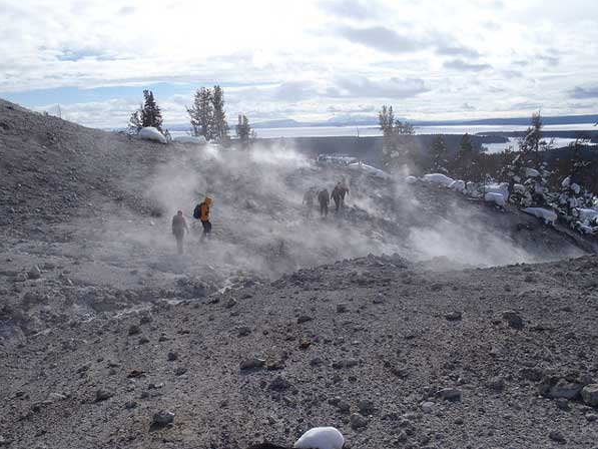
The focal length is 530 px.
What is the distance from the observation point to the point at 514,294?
846 centimetres

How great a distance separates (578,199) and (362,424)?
4293 cm

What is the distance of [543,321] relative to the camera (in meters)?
7.07

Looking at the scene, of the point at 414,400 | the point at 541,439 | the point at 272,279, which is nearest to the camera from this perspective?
the point at 541,439

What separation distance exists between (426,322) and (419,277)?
9.07 feet

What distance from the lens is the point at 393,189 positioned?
2824 cm

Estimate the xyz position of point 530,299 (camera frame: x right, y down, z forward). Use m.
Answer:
(3.56, 1.15, 8.08)

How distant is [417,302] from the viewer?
8.35m

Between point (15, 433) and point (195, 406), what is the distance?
77.5 inches

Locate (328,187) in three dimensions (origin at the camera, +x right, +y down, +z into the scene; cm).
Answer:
(141, -178, 2556)

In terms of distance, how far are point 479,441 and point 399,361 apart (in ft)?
5.64

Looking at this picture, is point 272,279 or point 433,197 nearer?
point 272,279

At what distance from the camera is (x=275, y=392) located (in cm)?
576

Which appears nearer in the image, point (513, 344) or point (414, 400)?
point (414, 400)

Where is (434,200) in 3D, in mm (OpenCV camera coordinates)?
(7272, -1266, 28241)

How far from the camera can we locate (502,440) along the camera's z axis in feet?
14.8

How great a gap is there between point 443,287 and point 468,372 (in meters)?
3.49

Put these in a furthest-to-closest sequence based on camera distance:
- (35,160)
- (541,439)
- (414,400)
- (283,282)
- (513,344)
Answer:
(35,160), (283,282), (513,344), (414,400), (541,439)

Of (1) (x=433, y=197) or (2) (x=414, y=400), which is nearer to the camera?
(2) (x=414, y=400)

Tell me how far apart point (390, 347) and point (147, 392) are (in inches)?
117

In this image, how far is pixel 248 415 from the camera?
534cm

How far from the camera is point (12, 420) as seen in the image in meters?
5.96

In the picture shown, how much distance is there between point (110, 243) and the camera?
14058mm
